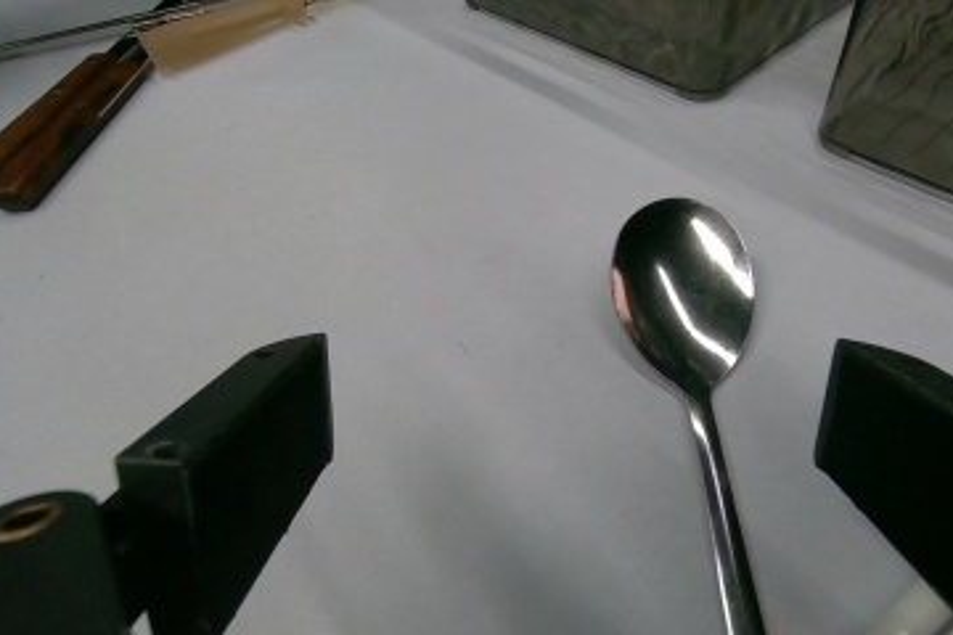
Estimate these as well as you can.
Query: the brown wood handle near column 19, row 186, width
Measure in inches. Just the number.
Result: 0.7
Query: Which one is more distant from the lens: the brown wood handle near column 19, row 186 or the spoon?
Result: brown wood handle
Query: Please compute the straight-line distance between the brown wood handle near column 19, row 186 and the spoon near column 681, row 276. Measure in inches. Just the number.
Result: 9.7
